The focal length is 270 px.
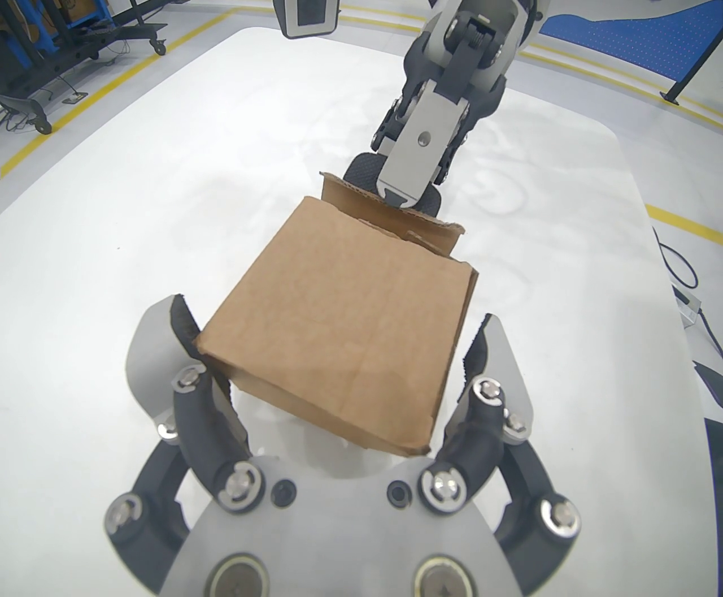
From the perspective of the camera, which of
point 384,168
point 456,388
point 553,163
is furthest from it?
point 553,163

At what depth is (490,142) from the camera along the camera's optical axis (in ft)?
1.00

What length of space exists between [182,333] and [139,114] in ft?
1.10

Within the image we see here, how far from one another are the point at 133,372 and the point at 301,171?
0.23 metres

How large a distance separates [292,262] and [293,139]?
22.7 cm

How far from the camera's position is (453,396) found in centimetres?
16.9

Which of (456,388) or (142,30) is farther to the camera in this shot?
(142,30)

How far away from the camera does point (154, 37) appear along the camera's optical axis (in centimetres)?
162.9

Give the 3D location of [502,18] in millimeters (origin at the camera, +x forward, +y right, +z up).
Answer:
(116, 75, 135)

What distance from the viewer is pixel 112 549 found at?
0.382 feet

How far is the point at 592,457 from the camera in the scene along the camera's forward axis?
15.7cm

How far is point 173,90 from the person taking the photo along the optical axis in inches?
11.94

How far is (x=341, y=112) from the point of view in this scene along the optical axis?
306 millimetres

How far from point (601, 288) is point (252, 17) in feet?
10.44

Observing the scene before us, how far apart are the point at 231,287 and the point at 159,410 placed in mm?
124

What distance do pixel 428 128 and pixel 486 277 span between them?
0.454ft

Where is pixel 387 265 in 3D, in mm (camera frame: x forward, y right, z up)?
(113, 18, 16)

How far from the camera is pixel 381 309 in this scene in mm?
104

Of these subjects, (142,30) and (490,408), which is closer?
(490,408)

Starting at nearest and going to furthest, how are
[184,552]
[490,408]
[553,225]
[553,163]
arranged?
[184,552] < [490,408] < [553,225] < [553,163]

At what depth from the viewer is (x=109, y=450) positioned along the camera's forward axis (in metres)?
0.14

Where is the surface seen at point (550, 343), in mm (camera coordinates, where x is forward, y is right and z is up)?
(193, 150, -29)
